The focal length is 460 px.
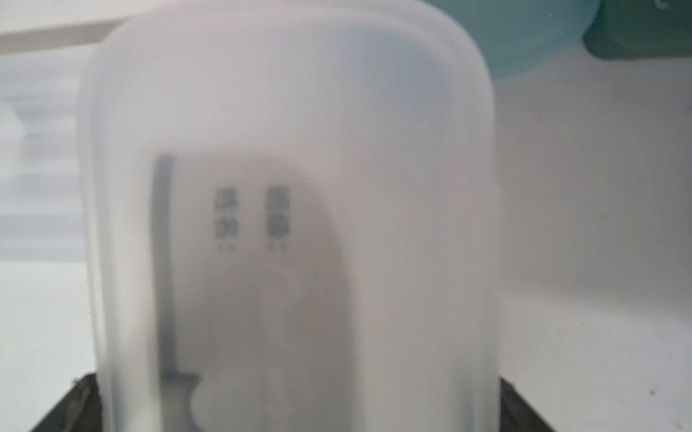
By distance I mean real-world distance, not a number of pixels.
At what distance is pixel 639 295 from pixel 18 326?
0.736 feet

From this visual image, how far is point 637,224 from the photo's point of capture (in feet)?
0.513

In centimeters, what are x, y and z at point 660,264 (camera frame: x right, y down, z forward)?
(9.3, 1.1, 15.7)

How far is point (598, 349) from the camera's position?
0.161 m

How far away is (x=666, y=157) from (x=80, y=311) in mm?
210

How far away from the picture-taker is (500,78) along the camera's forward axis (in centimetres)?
15.5

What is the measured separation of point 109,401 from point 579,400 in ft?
0.454

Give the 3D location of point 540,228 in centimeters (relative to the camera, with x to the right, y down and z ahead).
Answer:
(6.0, 0.2, 15.9)

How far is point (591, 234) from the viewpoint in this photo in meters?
0.158

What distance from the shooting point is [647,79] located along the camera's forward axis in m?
0.152

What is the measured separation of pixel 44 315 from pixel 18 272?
0.021 m

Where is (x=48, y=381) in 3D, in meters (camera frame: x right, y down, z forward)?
(-0.121, 0.062, 0.181)

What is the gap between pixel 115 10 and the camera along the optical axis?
165mm

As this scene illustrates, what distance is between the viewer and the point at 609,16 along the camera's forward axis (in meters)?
0.131

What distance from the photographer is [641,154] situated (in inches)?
6.07

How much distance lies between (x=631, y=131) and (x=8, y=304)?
237mm

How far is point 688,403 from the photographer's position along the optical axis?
0.160 m
